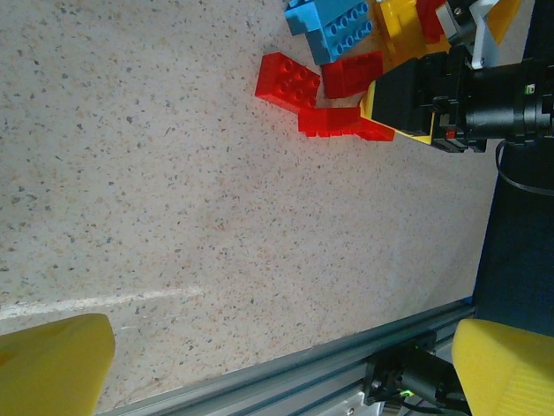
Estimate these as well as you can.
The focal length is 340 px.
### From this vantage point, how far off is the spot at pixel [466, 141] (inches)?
11.3

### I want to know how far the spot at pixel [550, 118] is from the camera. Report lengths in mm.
237

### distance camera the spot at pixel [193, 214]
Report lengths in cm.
24.7

